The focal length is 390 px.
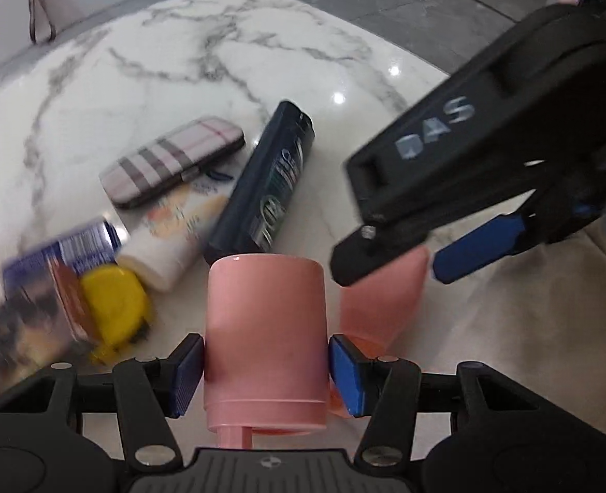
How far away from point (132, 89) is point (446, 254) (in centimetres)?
32.0

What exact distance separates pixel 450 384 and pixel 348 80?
0.330 metres

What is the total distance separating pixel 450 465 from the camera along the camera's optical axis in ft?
0.181

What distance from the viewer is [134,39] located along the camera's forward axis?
38.8cm

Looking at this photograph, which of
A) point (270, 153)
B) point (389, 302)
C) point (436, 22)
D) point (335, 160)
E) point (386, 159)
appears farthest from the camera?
point (436, 22)

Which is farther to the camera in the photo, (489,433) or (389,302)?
(389,302)

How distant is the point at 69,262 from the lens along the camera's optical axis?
0.214 m

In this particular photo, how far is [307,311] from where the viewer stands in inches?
5.49

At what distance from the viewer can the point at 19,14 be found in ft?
3.222

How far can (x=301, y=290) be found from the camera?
14.1 centimetres

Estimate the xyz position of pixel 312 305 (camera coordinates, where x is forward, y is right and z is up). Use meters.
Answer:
(0.141, 0.003, -0.022)

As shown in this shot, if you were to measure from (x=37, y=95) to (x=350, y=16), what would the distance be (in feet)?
4.141

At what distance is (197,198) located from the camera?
24.0 cm

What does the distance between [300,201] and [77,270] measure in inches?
6.15

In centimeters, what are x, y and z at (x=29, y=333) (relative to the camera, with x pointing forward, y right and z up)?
(16.5, -14.4, -4.6)

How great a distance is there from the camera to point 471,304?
237 millimetres

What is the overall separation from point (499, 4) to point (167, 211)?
7.405 feet

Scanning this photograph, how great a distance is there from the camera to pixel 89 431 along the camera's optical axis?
17.5cm

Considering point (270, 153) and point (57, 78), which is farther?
point (57, 78)

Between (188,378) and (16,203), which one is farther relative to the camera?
(16,203)

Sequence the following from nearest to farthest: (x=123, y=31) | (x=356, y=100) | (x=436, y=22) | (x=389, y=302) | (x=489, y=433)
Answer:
(x=489, y=433) < (x=389, y=302) < (x=356, y=100) < (x=123, y=31) < (x=436, y=22)

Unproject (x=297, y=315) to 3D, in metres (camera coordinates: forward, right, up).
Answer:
(0.137, -0.002, -0.025)

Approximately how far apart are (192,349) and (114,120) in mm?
269
